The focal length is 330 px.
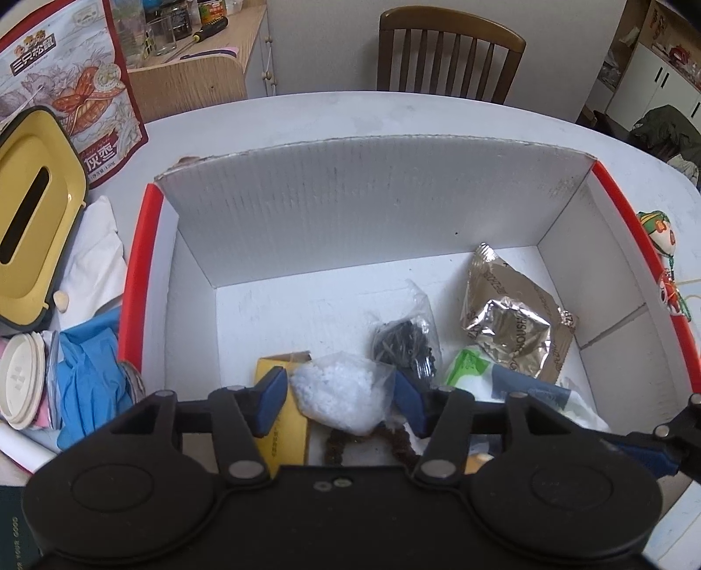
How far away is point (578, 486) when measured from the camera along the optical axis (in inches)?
1.68

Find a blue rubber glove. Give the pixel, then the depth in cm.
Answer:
(88,376), 15.9 cm

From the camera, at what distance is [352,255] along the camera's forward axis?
0.22 meters

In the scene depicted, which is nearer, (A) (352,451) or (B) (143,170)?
(A) (352,451)

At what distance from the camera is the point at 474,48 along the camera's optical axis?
0.70 meters

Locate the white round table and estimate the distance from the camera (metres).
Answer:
[350, 114], 0.330 metres

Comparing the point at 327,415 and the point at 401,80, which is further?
the point at 401,80

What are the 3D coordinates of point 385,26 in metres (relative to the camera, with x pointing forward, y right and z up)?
(0.618, 0.106, 0.704)

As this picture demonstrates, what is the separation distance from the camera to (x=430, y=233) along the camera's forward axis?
0.22 metres

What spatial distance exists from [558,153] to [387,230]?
0.13 m

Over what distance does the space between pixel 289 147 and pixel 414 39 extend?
0.89 m

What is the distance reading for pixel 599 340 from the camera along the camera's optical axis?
0.603 ft

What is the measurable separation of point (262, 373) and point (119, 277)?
15.7cm

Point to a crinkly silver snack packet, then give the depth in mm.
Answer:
(512, 324), 173 mm

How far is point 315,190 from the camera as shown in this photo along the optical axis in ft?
0.55

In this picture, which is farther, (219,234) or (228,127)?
(228,127)

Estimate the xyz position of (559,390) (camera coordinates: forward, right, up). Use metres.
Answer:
(0.129, 0.105, -0.044)

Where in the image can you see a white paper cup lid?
(19, 376)

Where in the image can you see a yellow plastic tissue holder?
(31, 210)

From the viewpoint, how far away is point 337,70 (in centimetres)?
84.7

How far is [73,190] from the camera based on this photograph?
229 millimetres

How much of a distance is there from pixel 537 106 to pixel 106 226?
4.664 feet
